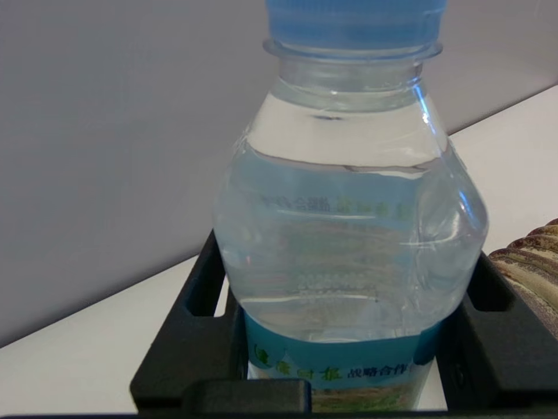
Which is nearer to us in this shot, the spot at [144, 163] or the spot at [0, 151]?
spot at [0, 151]
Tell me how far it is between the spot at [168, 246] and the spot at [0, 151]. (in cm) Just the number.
10.5
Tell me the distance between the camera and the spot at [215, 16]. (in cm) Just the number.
18.4
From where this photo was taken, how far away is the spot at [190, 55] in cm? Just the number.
18.7
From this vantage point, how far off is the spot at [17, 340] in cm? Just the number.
21.4
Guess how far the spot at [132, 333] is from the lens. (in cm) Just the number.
20.9
